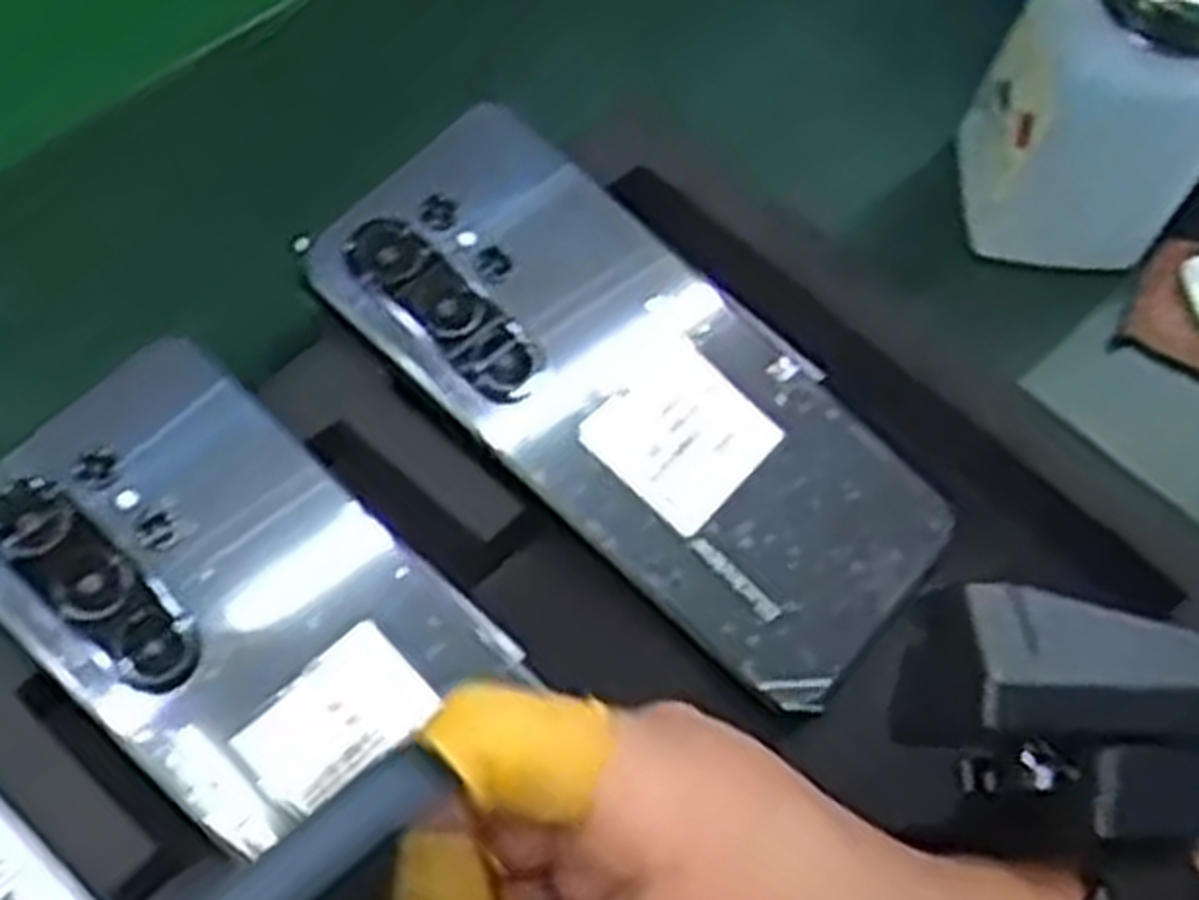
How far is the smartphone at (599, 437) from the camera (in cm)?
38.7
